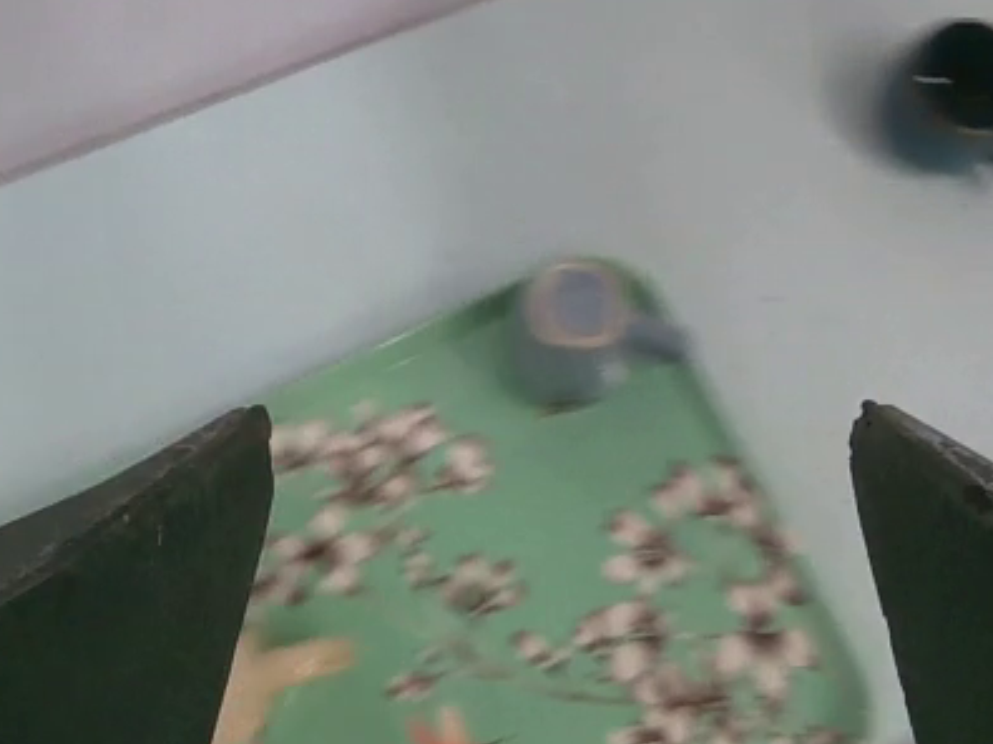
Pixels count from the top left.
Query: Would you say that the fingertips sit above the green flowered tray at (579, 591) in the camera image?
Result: Yes.
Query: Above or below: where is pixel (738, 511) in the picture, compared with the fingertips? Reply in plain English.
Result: In the picture, pixel (738, 511) is below the fingertips.
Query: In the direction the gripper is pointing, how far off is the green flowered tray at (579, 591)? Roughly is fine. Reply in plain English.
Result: The forward offset of the green flowered tray at (579, 591) from the gripper's fingertips along the approach axis is 13 centimetres.
